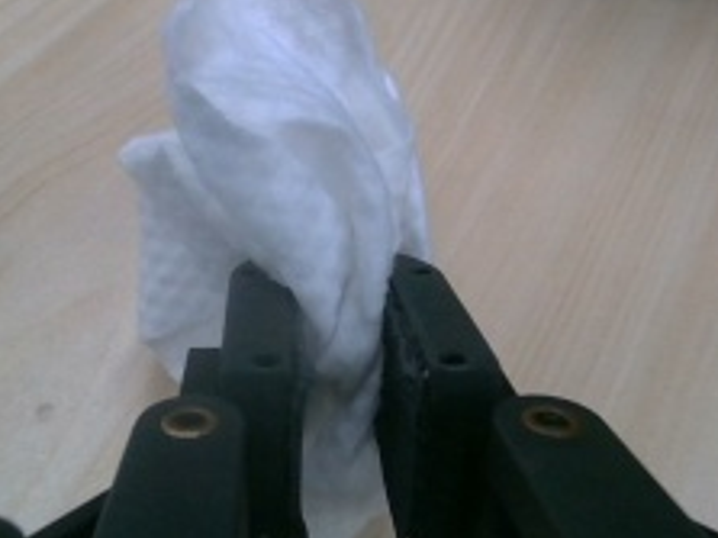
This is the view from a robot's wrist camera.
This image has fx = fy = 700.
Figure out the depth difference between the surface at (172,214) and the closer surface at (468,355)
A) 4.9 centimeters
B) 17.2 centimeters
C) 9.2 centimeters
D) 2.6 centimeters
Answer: D
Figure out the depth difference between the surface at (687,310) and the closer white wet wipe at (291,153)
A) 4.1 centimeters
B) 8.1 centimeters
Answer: B
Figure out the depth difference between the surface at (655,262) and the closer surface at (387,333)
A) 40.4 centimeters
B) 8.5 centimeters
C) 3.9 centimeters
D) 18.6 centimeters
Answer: B
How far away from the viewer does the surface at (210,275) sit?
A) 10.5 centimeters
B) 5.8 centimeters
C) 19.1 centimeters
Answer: A
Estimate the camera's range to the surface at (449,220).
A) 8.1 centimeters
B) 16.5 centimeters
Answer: B
